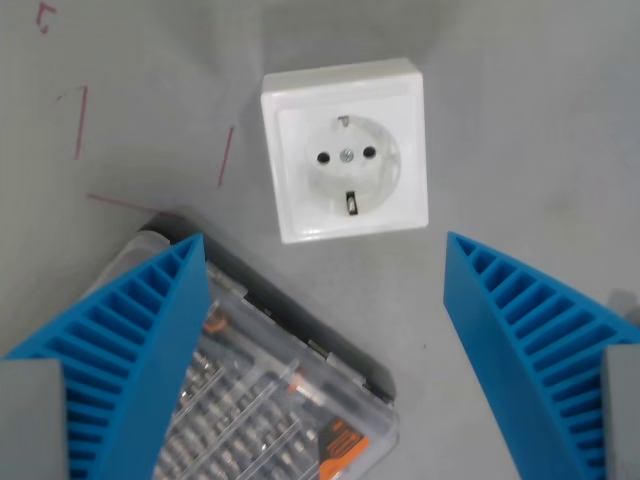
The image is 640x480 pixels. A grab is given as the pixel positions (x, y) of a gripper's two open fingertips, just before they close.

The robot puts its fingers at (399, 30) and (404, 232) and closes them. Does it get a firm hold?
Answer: Yes

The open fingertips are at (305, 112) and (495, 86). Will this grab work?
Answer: No

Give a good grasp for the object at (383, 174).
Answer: [[248, 157], [440, 135]]

